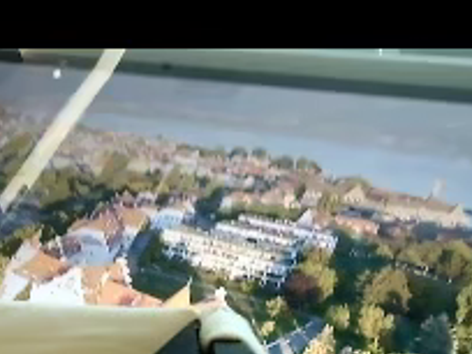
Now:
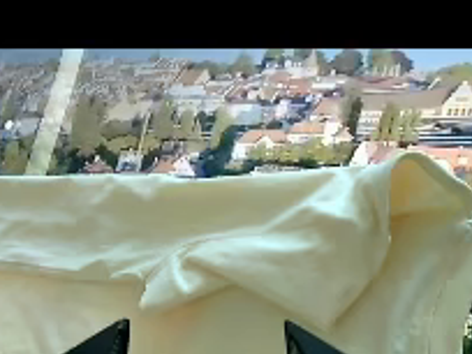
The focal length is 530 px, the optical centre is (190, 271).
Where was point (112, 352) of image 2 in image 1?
on the gripper
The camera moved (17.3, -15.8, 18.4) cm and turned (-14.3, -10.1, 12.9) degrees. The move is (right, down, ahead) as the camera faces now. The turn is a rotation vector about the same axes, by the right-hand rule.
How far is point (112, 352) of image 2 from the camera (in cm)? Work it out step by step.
Same point in image 1: it moves with the camera, so can't triangulate
Depth ≈ 14.5 cm
